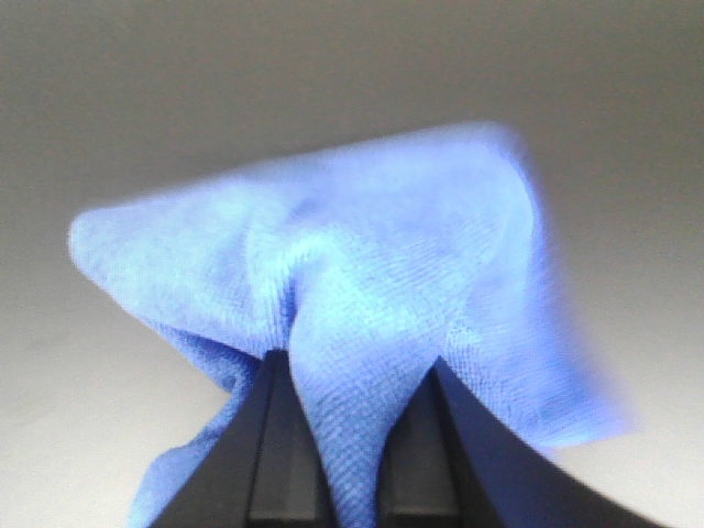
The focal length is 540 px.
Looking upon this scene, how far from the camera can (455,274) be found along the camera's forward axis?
122mm

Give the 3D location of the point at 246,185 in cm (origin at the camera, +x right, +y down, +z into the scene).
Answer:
(-3.0, -1.7, 15.6)

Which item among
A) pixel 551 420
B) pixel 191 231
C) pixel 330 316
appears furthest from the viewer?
pixel 191 231

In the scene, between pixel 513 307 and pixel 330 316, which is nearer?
pixel 330 316

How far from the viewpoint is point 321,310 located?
10.2 cm

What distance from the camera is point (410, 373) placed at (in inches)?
3.69

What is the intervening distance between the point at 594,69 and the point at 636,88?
0.013 meters

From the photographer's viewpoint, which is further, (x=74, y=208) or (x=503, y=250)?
(x=503, y=250)

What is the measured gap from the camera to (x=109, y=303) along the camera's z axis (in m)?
0.150

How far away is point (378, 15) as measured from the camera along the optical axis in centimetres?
15.9

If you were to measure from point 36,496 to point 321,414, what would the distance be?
110 millimetres

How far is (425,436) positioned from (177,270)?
8.9cm

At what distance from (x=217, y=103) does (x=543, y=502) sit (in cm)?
13.2

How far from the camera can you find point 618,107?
154mm

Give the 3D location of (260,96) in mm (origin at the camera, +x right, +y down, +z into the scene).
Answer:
(-26, -43, 157)

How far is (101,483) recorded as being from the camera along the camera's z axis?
148mm

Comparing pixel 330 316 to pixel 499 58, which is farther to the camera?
pixel 499 58

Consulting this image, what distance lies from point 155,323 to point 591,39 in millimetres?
143

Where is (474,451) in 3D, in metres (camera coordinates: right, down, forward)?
(0.017, 0.028, 0.075)

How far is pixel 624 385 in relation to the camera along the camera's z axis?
144 mm

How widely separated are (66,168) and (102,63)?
0.107ft

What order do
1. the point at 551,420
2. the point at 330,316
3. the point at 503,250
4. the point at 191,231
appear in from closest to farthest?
the point at 330,316 < the point at 551,420 < the point at 191,231 < the point at 503,250

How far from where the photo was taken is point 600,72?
0.155 metres
